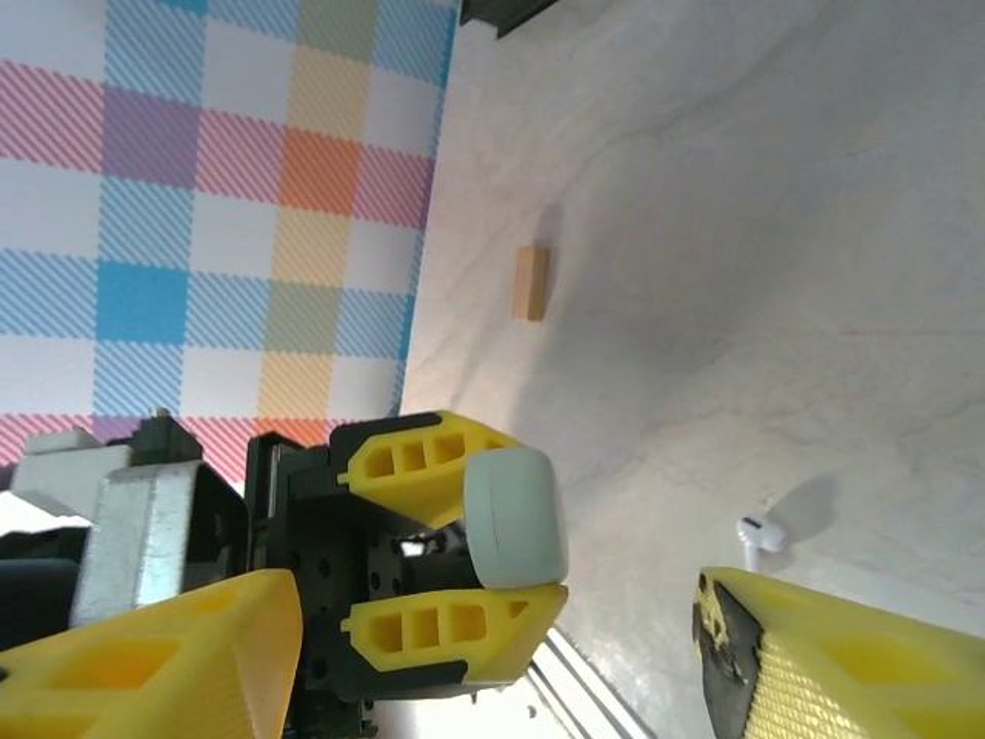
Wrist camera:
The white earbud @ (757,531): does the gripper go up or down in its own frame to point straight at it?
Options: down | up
down
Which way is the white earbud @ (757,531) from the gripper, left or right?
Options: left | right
right
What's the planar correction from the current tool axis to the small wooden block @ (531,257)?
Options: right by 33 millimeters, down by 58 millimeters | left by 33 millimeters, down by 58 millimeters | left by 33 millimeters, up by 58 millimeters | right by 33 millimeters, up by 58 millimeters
right by 33 millimeters, down by 58 millimeters
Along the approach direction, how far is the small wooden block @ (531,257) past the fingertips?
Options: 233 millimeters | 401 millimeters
401 millimeters
